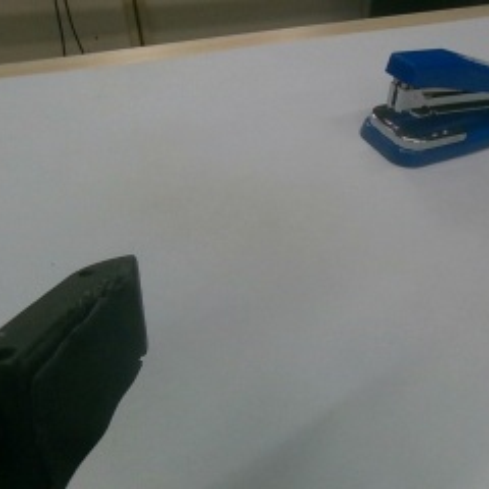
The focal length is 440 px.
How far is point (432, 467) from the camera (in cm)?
14.5
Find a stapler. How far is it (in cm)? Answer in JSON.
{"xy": [459, 106], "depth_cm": 28.8}
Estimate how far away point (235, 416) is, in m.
0.154
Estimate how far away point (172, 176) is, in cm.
25.7
